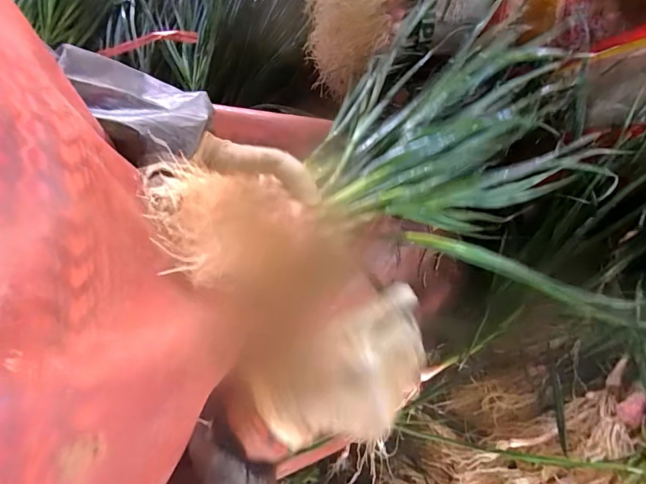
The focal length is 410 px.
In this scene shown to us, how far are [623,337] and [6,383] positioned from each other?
477mm

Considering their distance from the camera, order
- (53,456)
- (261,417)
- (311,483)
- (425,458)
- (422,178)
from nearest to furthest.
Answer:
(53,456)
(261,417)
(422,178)
(425,458)
(311,483)

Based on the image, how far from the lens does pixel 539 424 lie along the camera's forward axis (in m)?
0.38

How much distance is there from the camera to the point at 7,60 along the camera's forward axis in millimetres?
180

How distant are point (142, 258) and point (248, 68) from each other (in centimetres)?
56.4

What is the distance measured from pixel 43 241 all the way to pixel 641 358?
1.490ft

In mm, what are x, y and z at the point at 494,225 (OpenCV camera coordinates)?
(194, -20, 462)

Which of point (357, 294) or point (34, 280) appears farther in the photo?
point (357, 294)

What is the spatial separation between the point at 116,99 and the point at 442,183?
28.2 centimetres

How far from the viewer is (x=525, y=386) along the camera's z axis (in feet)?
1.32

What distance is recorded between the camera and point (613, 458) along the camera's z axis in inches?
13.48

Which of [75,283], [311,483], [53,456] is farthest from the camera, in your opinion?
[311,483]

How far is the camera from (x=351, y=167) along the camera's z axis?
359mm

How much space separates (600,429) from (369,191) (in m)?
0.28

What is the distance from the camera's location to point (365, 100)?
425 mm

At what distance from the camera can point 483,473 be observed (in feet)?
1.31

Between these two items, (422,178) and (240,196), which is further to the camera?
(422,178)

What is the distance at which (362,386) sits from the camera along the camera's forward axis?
0.893 feet

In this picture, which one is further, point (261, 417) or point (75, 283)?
point (261, 417)

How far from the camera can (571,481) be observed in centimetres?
35.2

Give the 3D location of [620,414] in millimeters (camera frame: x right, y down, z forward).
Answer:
(252, 145, 354)

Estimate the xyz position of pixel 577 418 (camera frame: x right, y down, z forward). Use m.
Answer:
(0.227, 0.156, 0.373)

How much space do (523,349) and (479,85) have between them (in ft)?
0.90
